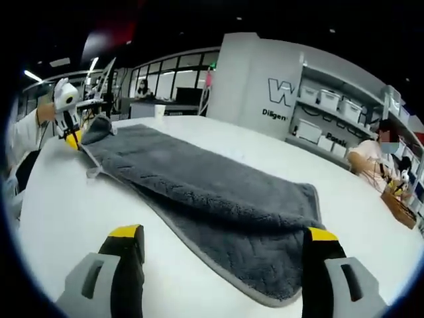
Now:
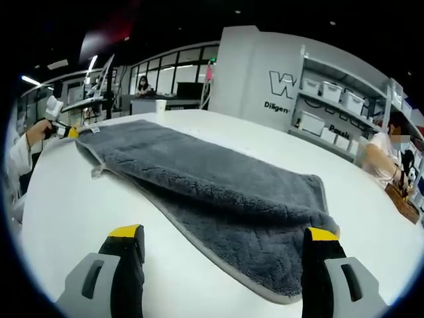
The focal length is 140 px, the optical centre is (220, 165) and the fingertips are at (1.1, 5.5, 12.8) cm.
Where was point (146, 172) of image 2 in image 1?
[144, 179]
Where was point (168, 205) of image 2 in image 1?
[167, 211]
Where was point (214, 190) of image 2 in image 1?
[210, 200]
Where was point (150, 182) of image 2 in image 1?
[149, 189]
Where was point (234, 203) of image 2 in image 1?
[229, 213]
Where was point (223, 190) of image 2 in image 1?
[218, 200]
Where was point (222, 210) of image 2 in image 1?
[217, 218]
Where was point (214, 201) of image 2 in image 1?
[210, 210]
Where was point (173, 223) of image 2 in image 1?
[171, 228]
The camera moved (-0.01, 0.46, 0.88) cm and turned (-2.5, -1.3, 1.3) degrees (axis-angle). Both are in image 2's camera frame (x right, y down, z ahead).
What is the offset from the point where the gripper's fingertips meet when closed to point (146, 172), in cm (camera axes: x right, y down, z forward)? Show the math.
Match in image 1: (144, 179)
Lens distortion: too large to triangulate
Depth ≈ 17.5 cm
Right of the camera ≈ -10.1 cm
Down from the camera ≈ 1.0 cm
From the fingertips = (right, down, depth) − fingertips = (-10.1, 1.0, 17.5) − (1.1, 5.5, 12.8) = (-11.2, -4.5, 4.7) cm
Would the fingertips close on that exact spot? no
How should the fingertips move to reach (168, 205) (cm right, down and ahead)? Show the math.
Match in image 1: (167, 211)
Lens distortion: small
Corrected for the turn = (167, 211) rotated by (2.5, 1.3, -1.3) degrees = (172, 205)
Disparity in x = 172 − 168 = 4 px, too small to triangulate
Depth ≈ 17.3 cm
Right of the camera ≈ -6.9 cm
Down from the camera ≈ 5.4 cm
From the fingertips = (right, down, depth) − fingertips = (-6.9, 5.4, 17.3) − (1.1, 5.5, 12.8) = (-8.0, -0.1, 4.5) cm
Would the fingertips close on that exact spot? no
